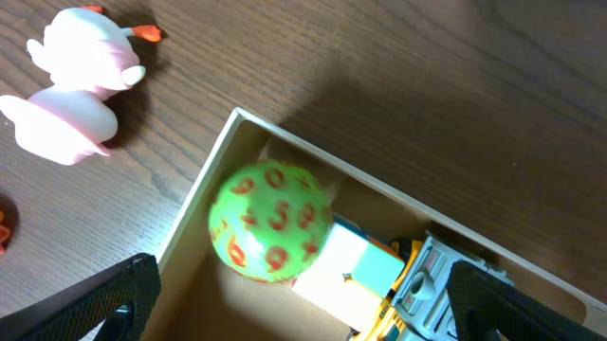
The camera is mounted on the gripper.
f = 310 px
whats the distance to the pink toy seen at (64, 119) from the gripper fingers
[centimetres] 18.7 centimetres
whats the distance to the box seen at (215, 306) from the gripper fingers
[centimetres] 17.6 centimetres
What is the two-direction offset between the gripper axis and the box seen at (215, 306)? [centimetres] 6.7 centimetres left, 12.7 centimetres down
